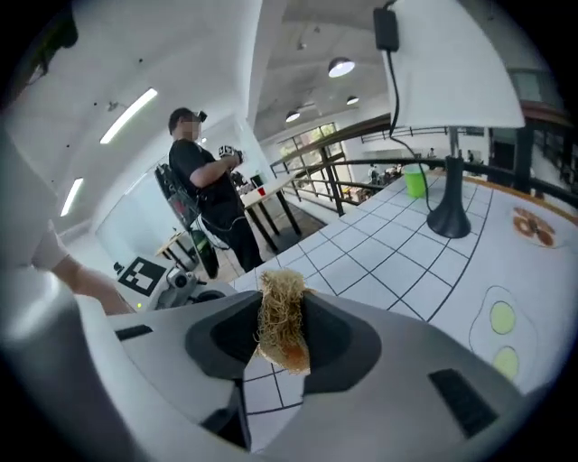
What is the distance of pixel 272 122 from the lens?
4.518 m

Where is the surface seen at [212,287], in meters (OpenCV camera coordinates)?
(-0.110, 0.089, 0.179)

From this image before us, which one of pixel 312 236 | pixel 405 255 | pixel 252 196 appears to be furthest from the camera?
pixel 252 196

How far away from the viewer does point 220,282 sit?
0.190m

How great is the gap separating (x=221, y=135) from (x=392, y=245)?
386.3 centimetres

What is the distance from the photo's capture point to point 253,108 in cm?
211.7

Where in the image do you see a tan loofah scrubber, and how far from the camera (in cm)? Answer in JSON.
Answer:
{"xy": [281, 321], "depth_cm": 8.6}

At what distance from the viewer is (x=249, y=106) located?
201.3cm

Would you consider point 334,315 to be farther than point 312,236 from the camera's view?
No

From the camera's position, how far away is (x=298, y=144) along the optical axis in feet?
17.625

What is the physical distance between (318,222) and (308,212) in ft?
1.014

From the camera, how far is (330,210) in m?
1.866

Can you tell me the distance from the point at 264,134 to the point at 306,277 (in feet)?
19.498

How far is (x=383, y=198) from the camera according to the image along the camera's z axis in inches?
14.47

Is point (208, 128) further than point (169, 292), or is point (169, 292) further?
point (208, 128)

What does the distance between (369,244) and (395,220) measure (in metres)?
0.099

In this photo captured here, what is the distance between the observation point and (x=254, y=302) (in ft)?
0.262

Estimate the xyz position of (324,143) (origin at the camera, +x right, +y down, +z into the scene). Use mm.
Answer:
(315, -705, 1027)
